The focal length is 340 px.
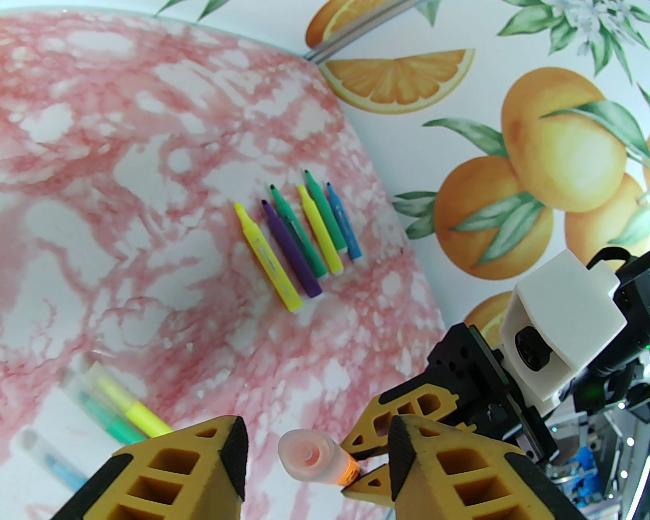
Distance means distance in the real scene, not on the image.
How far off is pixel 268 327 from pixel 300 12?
0.556 meters

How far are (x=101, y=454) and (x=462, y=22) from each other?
847 millimetres

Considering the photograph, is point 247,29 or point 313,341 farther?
point 247,29

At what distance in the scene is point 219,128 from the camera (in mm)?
352

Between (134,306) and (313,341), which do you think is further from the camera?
(313,341)

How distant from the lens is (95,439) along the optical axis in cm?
15.6

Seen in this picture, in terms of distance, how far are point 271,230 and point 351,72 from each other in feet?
1.699

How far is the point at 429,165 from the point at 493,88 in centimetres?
22.5

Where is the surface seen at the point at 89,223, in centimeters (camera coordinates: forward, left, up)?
(20.4, 16.3, 2.8)

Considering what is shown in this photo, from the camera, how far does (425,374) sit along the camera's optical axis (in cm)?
15.9

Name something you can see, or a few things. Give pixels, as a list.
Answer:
- frosted translucent cap [304,453]

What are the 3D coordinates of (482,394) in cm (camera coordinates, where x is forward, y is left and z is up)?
(14.8, -8.3, -6.6)

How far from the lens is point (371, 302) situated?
48.3 cm

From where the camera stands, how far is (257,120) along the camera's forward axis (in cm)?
41.5

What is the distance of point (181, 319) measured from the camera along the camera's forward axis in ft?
0.803

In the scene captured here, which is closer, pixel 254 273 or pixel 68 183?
pixel 68 183

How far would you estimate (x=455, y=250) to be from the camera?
2.304 ft

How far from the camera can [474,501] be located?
0.197ft
